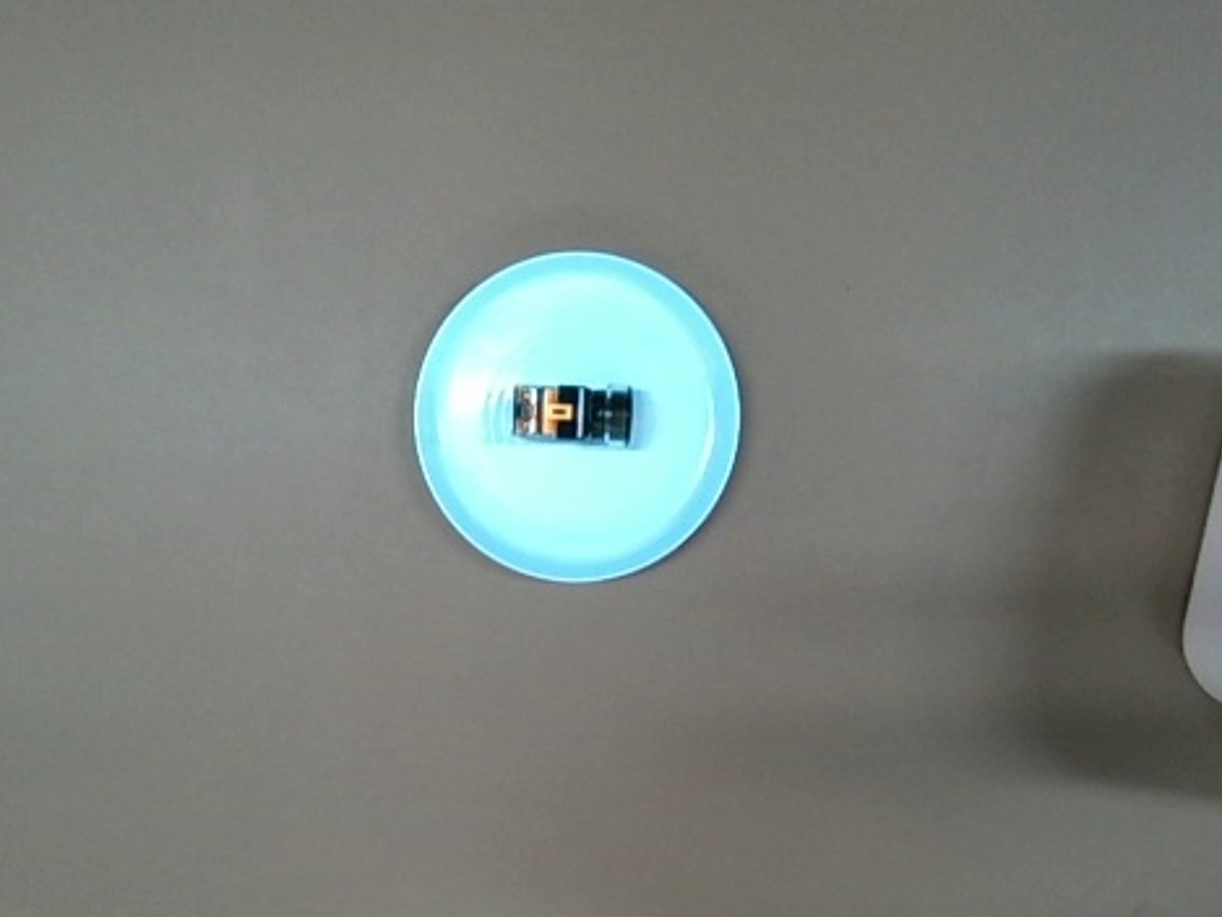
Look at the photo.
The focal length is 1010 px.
The width across the light blue plate works out to 18.5 cm.
